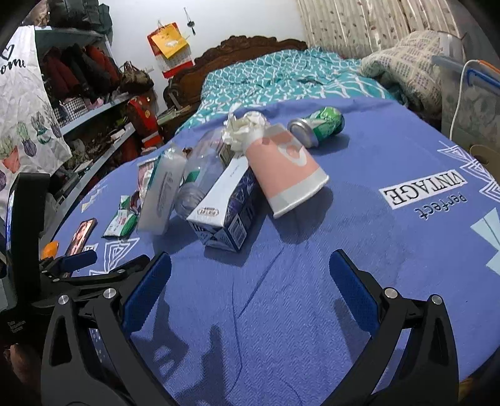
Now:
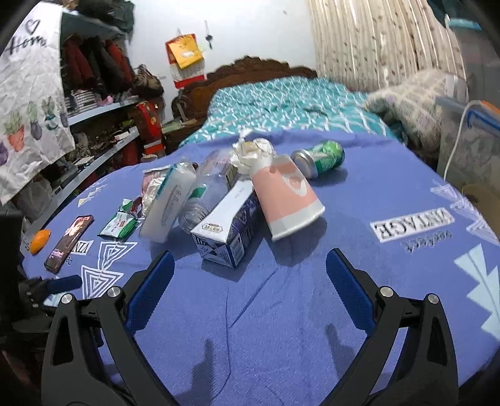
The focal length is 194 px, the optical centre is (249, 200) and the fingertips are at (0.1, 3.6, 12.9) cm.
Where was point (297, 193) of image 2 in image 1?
[296, 163]
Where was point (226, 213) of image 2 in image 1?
[222, 194]
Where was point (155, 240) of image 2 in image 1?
[154, 233]
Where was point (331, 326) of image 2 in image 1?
[346, 308]
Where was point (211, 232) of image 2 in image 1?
[207, 217]
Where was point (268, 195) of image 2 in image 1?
[265, 169]
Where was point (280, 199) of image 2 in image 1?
[278, 172]
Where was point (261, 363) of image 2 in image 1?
[273, 355]
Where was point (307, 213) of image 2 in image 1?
[309, 184]
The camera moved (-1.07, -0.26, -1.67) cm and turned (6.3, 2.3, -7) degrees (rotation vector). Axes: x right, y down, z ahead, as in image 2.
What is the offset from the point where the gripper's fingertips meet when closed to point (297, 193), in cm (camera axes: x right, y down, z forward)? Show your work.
Match in image 1: (296, 163)
Lens distortion: small
With the camera's turn undone = (296, 163) rotated by (-6.3, -2.3, 7) degrees = (290, 190)
Shift in x = 290 - 297 = -7 px, too small to triangulate
Depth ≈ 20.4 cm
Right of the camera = (x - centre x) · depth / focal length = (297 - 249) · 20.4 / 194 = 5.0 cm
Down from the camera = (y - centre y) · depth / focal length = (193 - 200) · 20.4 / 194 = -0.7 cm
From the fingertips = (right, down, depth) - fingertips = (5.0, -0.7, 20.4) - (0.1, 3.6, 12.9) = (4.9, -4.3, 7.5) cm
Between the fingers? no
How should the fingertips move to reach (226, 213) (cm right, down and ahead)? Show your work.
Match in image 1: (222, 194)
Lens distortion: too large to triangulate
Depth ≈ 20.4 cm
Right of the camera = (x - centre x) · depth / focal length = (226 - 249) · 20.4 / 194 = -2.4 cm
Down from the camera = (y - centre y) · depth / focal length = (213 - 200) · 20.4 / 194 = 1.4 cm
From the fingertips = (right, down, depth) - fingertips = (-2.4, 1.4, 20.4) - (0.1, 3.6, 12.9) = (-2.5, -2.2, 7.5) cm
Between the fingers? no
